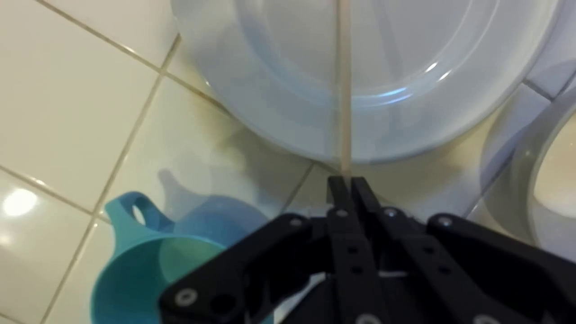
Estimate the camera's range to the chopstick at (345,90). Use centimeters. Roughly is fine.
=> 20
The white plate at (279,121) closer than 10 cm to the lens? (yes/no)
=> no
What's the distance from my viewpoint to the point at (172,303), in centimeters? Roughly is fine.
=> 8
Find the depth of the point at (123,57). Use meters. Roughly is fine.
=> 0.20
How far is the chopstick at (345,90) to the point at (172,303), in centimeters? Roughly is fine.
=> 15
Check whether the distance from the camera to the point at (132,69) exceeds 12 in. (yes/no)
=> no
